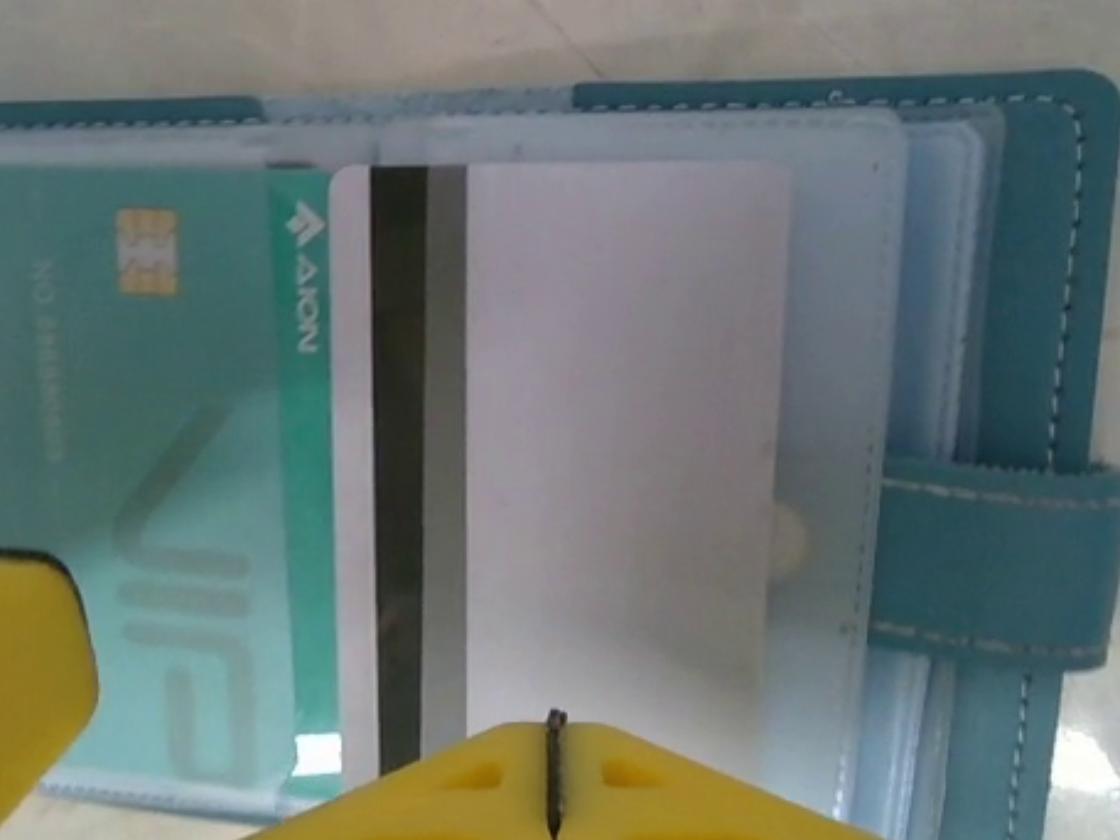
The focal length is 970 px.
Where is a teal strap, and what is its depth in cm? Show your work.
Location: (1000, 561)
Edge pixels: (877, 549), (1119, 571)
Size in pixels = sqrt((1119 - 877)^2 + (571 - 549)^2) = 243 px
Real size ≈ 2.4 cm
Depth = focal length * real size / size in pixels = 970 * 2.4 / 243 = 9.6 cm
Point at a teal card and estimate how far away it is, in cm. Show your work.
Location: (138, 372)
Edge pixels: (132, 169), (145, 798)
Size in pixels = sqrt((145 - 132)^2 + (798 - 169)^2) = 629 px
Real size ≈ 8.9 cm
Depth = focal length * real size / size in pixels = 970 * 8.9 / 629 = 13.7 cm
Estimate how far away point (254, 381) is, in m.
0.123
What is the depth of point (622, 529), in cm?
11.1
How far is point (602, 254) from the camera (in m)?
0.105
